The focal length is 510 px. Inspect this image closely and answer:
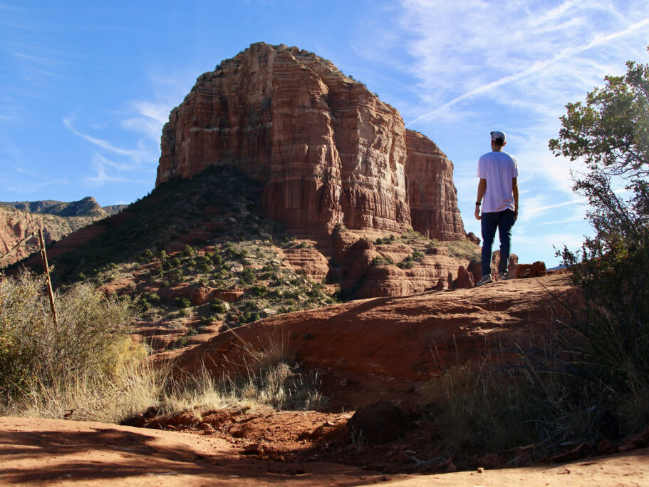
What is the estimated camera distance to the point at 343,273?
4533 cm

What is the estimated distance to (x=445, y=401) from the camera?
17.0ft

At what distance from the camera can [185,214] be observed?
4609 cm

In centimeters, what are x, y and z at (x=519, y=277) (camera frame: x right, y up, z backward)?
(354, -61, -922)

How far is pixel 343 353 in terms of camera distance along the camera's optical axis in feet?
27.0

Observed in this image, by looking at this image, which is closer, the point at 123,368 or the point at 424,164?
the point at 123,368

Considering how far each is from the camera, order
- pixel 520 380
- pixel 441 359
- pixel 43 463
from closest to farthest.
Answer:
pixel 43 463 → pixel 520 380 → pixel 441 359

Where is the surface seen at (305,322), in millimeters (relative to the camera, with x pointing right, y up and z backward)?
(-367, -1510, -9755)

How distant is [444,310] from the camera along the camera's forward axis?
7561 millimetres

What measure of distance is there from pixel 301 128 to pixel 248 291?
20.1m

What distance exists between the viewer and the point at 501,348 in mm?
5408

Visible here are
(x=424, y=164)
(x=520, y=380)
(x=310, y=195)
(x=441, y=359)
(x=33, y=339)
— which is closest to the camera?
(x=520, y=380)

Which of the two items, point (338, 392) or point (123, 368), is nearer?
point (338, 392)

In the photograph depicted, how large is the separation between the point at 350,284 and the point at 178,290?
1522 centimetres

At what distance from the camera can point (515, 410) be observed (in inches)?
175

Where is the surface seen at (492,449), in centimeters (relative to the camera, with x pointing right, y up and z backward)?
(141, -173, -427)

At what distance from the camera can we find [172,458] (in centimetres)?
450

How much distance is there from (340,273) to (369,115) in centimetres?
1908

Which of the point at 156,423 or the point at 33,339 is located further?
the point at 33,339

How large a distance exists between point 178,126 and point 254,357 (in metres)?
56.4

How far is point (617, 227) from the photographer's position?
5781 millimetres

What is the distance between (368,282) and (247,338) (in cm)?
3364

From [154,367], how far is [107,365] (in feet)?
3.14
